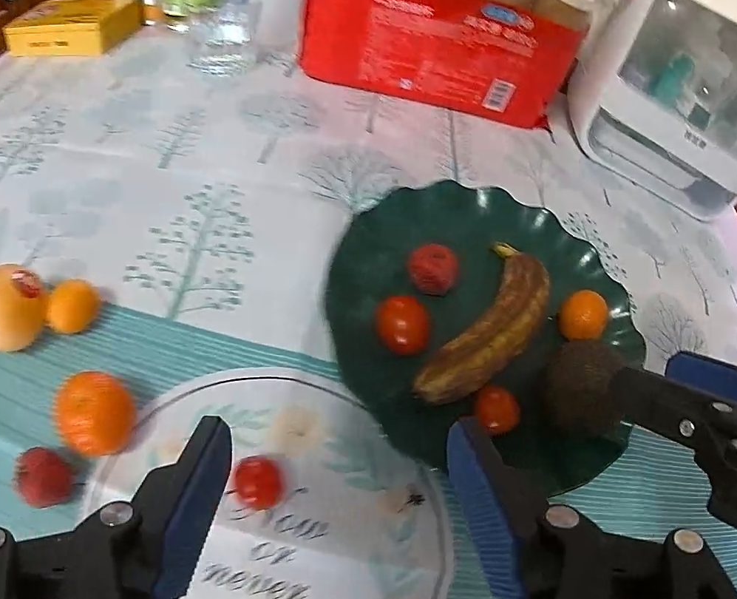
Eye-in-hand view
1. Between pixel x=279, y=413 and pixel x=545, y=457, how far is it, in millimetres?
163
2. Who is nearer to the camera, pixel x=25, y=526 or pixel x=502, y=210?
pixel x=25, y=526
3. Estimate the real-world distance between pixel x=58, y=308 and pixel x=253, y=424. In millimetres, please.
139
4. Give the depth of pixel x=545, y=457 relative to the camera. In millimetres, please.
252
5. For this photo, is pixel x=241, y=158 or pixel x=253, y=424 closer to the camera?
pixel x=253, y=424
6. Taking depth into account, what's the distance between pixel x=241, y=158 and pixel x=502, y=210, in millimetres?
221
